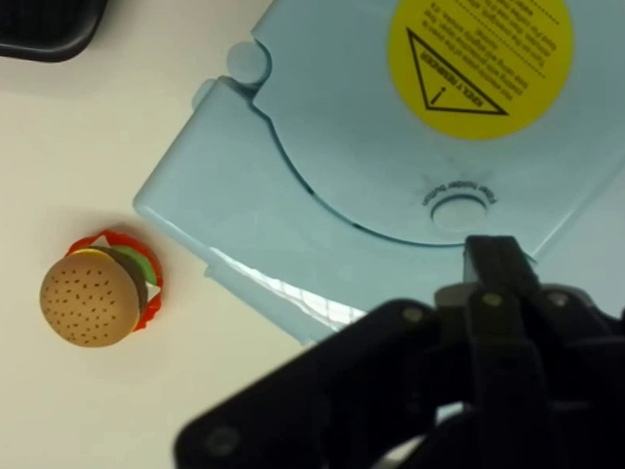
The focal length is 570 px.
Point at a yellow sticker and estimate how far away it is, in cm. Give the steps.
Position in the image: (481, 45)
Edges: (388, 45), (572, 45)
Size in pixels = 572 − 388 = 184 px
Actual size ≈ 6.6 cm
Depth = focal length × actual size / size in pixels = 570 × 6.6 / 184 = 20.4 cm
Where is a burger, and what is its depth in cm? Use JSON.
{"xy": [94, 297], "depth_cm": 39.1}
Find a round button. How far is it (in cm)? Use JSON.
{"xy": [458, 214], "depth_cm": 21.6}
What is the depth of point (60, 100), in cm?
42.4
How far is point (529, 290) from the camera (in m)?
0.134
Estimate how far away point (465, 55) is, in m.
0.207
